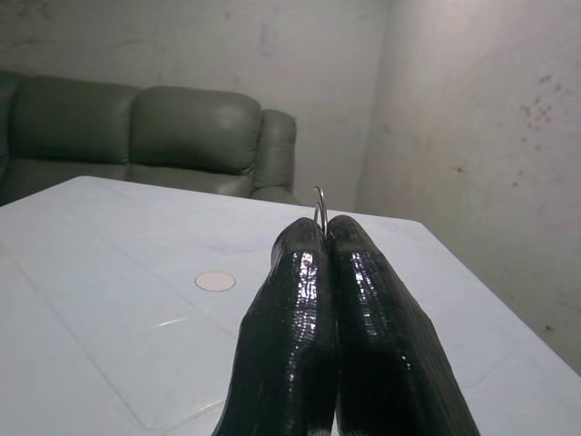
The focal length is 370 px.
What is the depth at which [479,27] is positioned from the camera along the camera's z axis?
88.4 centimetres

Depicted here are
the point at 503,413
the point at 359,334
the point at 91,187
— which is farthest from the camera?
the point at 91,187

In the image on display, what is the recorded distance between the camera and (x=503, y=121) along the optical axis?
77.1 cm

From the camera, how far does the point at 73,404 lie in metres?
0.27

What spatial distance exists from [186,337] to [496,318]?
376 millimetres

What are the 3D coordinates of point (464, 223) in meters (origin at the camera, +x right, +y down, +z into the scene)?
(0.406, 0.029, 0.850)

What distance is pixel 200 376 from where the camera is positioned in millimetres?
308

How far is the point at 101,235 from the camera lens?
54.9cm

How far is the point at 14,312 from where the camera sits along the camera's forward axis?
36.0 cm

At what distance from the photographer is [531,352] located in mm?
402

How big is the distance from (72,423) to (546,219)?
703 mm

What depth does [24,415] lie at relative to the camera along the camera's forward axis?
0.840 feet

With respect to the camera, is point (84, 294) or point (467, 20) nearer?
point (84, 294)

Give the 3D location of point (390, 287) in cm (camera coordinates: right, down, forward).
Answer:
(1.9, 1.4, 6.8)

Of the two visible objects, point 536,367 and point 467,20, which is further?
point 467,20

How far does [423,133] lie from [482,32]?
0.32 meters

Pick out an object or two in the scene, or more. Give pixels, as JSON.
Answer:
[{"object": "key ring", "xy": [319, 206]}]
